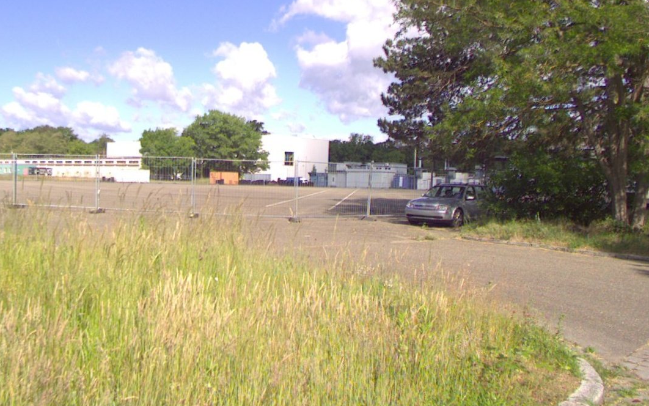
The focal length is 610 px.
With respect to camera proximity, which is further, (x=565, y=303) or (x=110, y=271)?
(x=565, y=303)

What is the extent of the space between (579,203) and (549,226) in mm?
3024

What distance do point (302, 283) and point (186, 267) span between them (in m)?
1.41

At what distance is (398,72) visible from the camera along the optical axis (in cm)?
2500

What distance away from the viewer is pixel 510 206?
19.1m

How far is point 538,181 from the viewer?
747 inches

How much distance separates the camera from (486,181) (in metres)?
20.7

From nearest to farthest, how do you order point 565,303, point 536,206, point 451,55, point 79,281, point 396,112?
point 79,281, point 565,303, point 536,206, point 451,55, point 396,112

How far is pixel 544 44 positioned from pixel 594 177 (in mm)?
4865

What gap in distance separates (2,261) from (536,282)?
7857mm

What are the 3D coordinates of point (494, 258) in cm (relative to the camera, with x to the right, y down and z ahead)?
(320, 102, 1255)

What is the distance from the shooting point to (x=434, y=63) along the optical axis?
25.6m

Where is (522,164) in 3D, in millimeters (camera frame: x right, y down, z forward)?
(5342, -1052, 18026)

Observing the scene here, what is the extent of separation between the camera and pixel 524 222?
17489 mm

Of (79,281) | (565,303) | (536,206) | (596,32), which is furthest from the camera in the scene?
(536,206)

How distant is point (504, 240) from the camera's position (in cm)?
1678

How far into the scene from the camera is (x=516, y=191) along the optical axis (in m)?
19.0

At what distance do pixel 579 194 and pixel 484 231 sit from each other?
3.04 m

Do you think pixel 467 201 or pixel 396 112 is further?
pixel 396 112

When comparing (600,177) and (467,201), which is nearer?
(600,177)

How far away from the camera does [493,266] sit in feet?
37.1

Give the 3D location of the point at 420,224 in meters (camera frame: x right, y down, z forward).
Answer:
(3.06, 0.67, 20.98)

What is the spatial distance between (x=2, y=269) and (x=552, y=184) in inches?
631
